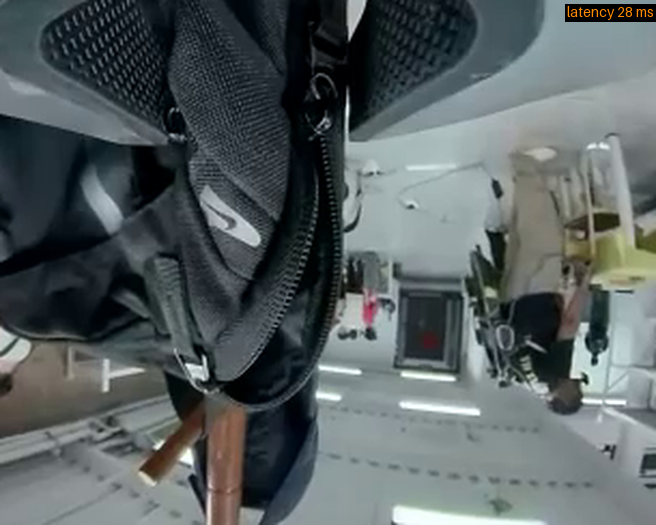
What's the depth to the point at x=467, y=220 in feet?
11.3 feet
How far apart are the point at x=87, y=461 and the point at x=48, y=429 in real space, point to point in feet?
1.8 feet
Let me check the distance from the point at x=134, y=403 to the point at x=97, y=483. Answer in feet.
4.9 feet
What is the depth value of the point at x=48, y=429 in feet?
7.4 feet
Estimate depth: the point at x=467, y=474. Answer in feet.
11.4 feet
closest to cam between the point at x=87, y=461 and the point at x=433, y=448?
the point at x=87, y=461
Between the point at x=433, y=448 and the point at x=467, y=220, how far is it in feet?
10.3 feet
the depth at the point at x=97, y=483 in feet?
7.2 feet
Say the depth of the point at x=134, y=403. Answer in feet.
11.9 feet
